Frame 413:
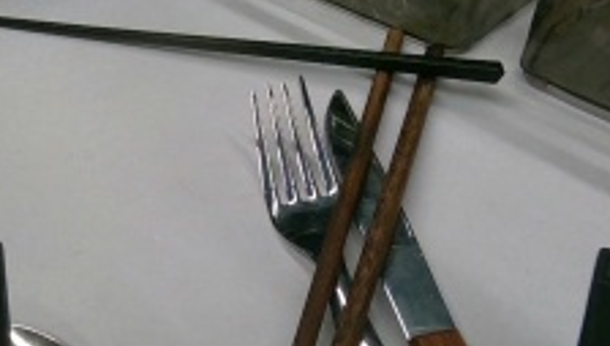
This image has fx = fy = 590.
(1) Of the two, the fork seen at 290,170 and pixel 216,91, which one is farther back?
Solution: Probably pixel 216,91.
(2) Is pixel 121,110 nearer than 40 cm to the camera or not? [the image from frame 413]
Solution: Yes.
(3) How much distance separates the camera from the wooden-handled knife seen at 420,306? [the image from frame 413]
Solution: It's roughly 15.6 cm from the lens.
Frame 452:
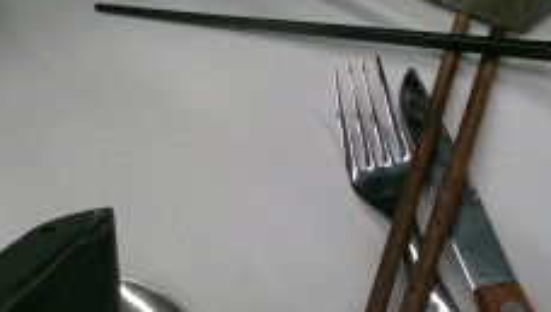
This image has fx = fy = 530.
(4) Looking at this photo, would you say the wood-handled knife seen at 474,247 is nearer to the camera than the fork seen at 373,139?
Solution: Yes.
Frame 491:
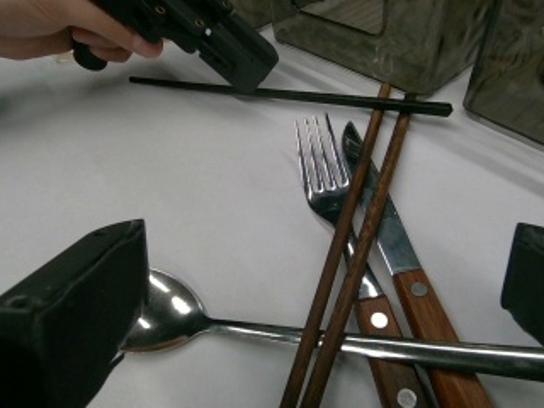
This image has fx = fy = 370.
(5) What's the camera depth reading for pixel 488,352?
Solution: 11.2 cm from the camera.
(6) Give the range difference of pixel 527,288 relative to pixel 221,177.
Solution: That's about -13.5 cm.
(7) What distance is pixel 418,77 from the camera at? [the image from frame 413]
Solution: It's 22.6 cm away.
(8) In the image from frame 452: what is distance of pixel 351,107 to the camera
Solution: Somewhere near 21.1 cm.
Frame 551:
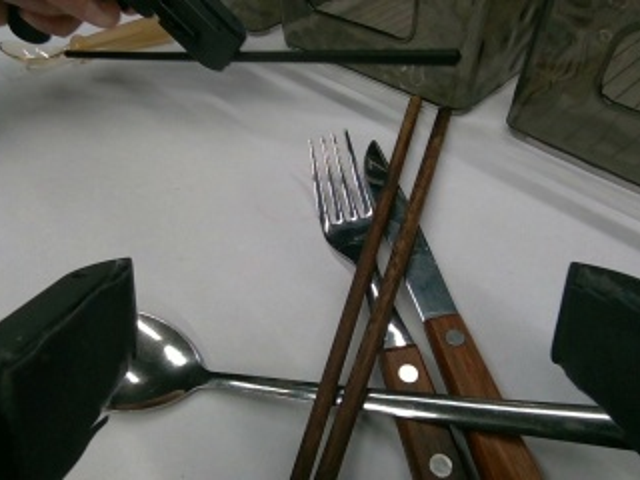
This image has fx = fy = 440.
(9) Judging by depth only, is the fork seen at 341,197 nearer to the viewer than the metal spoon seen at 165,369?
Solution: No.
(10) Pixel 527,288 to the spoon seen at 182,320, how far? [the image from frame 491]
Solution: I'd say 11.9 cm.
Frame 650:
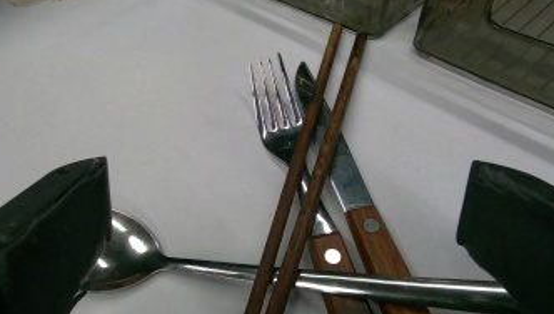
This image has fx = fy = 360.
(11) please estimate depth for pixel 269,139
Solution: The camera is 18.5 cm from pixel 269,139.
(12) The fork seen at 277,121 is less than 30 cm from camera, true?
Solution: Yes.
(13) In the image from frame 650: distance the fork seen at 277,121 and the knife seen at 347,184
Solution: About 5.4 cm.
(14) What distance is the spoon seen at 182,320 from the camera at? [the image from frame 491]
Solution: Looks like 14.8 cm.
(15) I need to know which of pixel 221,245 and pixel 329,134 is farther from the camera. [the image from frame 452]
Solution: Looks like pixel 329,134.
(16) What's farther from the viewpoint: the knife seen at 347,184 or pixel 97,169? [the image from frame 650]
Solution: That's the knife seen at 347,184.
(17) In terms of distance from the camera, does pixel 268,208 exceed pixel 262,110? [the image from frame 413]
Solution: No.
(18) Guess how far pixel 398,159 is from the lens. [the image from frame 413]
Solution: Around 19.1 cm.
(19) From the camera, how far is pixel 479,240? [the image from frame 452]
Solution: It's roughly 15.1 cm from the lens.
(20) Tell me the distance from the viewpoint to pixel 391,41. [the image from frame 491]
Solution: Pixel 391,41 sits about 21.7 cm away.
